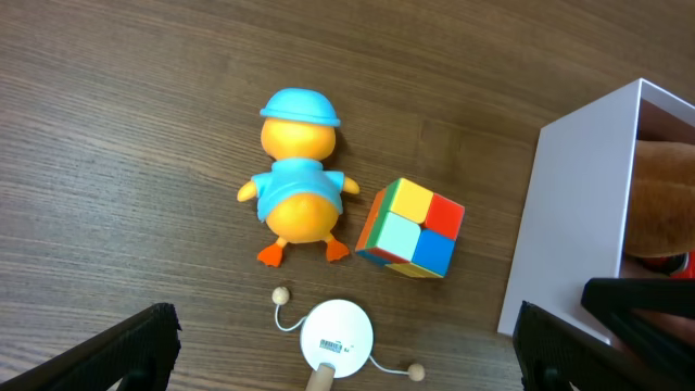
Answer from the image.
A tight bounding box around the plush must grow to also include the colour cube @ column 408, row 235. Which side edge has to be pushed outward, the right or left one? left
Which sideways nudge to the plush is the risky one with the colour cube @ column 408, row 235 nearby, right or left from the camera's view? left
